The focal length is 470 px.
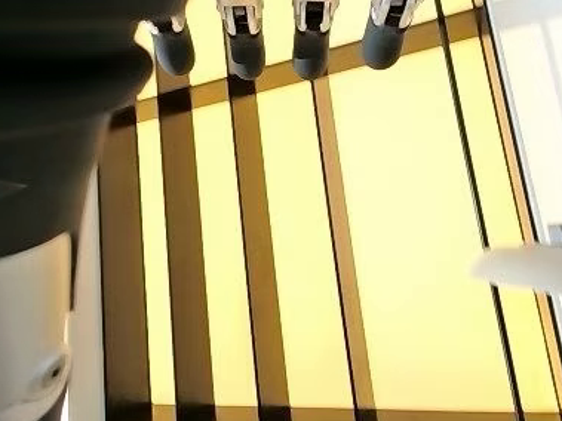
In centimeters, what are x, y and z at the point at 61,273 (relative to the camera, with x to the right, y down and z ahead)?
(-3.3, 1.0, 6.9)

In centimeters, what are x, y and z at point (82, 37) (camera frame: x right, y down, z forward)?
(-2.4, -2.1, 5.3)

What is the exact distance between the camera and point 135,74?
66 millimetres

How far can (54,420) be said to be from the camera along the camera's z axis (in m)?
0.086

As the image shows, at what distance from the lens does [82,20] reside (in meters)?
0.052

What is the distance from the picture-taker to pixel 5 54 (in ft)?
0.157

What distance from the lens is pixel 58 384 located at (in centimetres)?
8.0

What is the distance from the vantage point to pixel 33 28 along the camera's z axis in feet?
0.159

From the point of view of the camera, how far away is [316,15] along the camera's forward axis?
0.158m

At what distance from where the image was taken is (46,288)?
67 millimetres

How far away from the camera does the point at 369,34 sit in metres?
0.162

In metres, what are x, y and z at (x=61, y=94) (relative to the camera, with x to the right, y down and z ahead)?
(-0.026, -0.014, 0.053)
